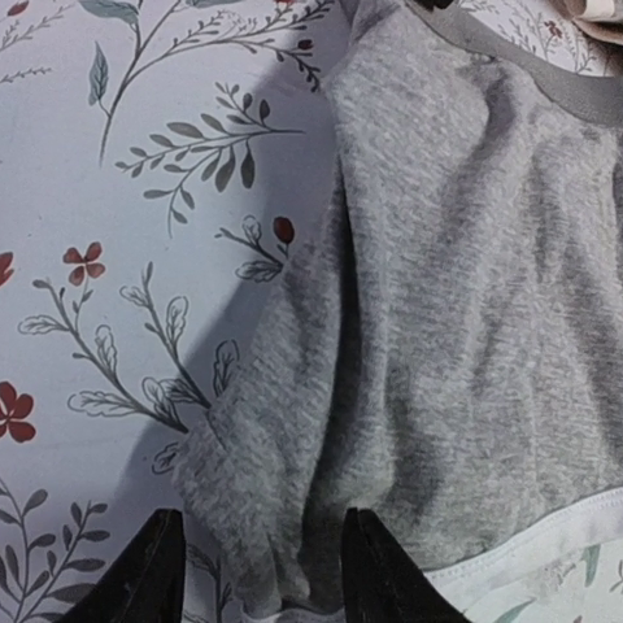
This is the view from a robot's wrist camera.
My fingers reach the white edging at pixel (x=578, y=532) once I move 3.9 inches to the right, 0.9 inches down and 0.0 inches back.
